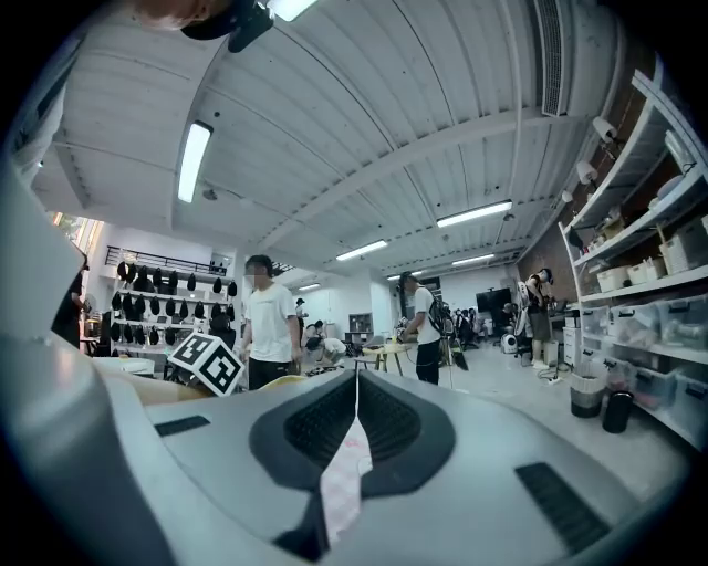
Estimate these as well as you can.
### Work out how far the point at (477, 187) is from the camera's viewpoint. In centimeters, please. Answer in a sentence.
The point at (477, 187) has a depth from the camera of 211.9 centimeters.

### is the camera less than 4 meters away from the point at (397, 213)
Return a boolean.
true

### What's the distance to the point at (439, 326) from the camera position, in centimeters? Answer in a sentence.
From the lens, the point at (439, 326) is about 160.6 centimeters away.

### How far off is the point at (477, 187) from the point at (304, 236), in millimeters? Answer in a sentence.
The segment joining the point at (304, 236) and the point at (477, 187) has a length of 3458 millimeters.

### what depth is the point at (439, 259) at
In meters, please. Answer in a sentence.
The depth of the point at (439, 259) is 4.984 meters.

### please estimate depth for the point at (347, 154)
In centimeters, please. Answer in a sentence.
The estimated depth of the point at (347, 154) from the camera is 169.6 centimeters.

